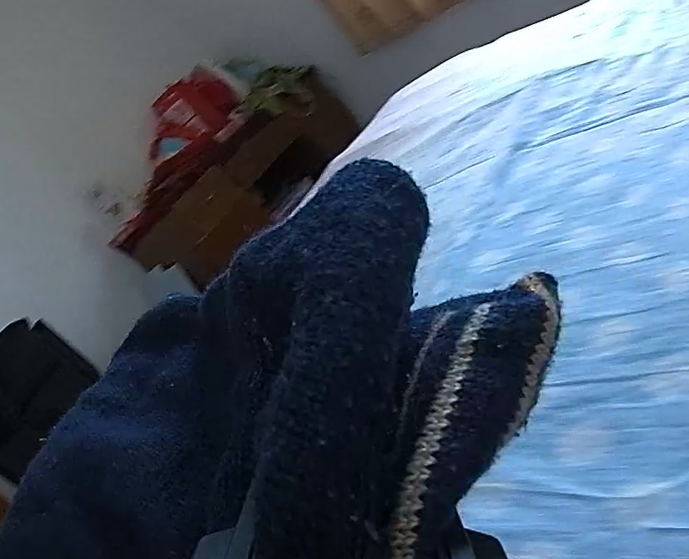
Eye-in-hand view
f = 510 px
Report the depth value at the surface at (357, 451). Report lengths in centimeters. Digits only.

9

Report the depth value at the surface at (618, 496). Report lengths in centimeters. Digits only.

19

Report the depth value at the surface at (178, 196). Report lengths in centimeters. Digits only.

182

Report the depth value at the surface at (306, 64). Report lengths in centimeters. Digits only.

239

